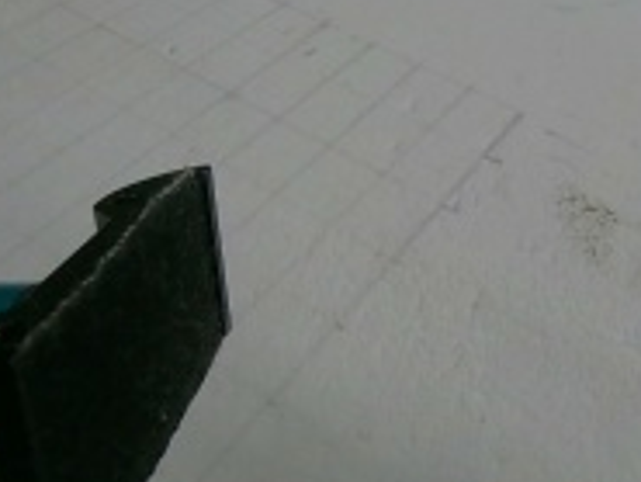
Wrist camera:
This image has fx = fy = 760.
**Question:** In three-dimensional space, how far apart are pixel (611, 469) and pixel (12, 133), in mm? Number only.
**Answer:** 184

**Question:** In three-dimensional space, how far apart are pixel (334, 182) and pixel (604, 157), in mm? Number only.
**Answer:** 81

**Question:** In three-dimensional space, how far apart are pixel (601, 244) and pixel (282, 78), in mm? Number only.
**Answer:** 113

